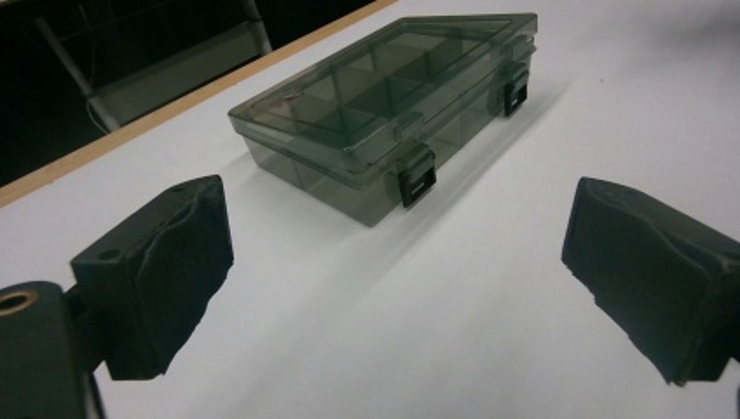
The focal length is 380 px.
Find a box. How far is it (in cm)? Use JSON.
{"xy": [349, 142], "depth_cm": 19.5}
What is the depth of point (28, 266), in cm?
25.2
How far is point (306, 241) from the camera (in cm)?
22.4
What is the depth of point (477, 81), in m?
0.245
